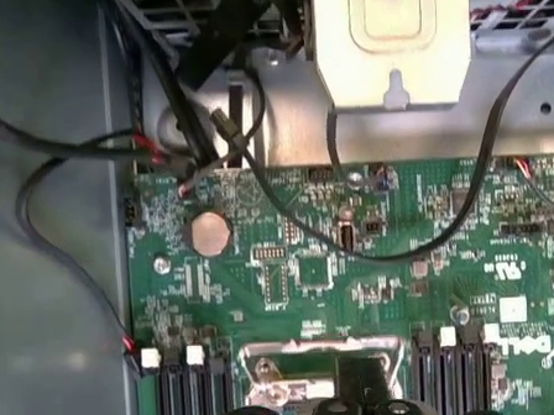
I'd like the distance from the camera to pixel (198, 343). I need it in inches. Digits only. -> 9
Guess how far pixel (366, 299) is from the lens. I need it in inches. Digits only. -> 9
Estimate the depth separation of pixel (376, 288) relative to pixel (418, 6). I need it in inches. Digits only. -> 3
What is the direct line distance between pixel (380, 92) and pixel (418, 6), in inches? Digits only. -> 1
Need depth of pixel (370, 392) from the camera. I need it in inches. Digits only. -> 5
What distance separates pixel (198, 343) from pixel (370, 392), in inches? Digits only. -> 5
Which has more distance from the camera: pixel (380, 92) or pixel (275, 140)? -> pixel (275, 140)
